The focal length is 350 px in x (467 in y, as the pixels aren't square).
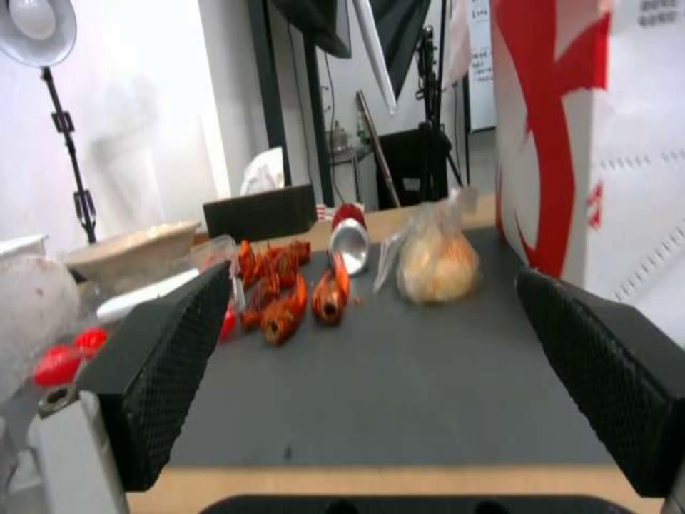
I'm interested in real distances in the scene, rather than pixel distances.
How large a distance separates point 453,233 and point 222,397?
0.237m

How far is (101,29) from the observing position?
81.5cm

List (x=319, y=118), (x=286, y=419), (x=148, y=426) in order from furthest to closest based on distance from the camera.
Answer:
(x=319, y=118)
(x=286, y=419)
(x=148, y=426)

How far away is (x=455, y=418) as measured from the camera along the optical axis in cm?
20.3

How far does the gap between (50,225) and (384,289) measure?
1.053m

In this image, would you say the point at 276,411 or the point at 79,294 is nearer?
the point at 276,411

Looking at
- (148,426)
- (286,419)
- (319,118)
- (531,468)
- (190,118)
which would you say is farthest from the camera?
(319,118)

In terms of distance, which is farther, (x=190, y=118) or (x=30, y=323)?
(x=190, y=118)

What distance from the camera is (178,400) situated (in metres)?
0.086

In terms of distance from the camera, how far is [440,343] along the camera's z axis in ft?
0.904

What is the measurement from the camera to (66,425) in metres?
0.061

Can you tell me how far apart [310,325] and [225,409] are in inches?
4.35

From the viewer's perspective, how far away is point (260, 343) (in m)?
0.331

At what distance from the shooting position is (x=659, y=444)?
6.9 centimetres

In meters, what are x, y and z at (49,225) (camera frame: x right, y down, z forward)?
(-0.831, -0.065, 0.969)

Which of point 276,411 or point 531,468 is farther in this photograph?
point 276,411

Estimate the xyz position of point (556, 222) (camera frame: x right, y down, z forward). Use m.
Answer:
(0.159, -0.019, 0.254)

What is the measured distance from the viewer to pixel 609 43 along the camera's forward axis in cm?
19.4

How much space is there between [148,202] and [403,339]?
840 mm

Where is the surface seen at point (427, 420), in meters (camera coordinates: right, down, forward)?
(0.051, 0.074, 0.207)

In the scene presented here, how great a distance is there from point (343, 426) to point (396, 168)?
8.239 ft

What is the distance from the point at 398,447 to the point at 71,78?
105.7 centimetres

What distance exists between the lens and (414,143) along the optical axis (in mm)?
2527
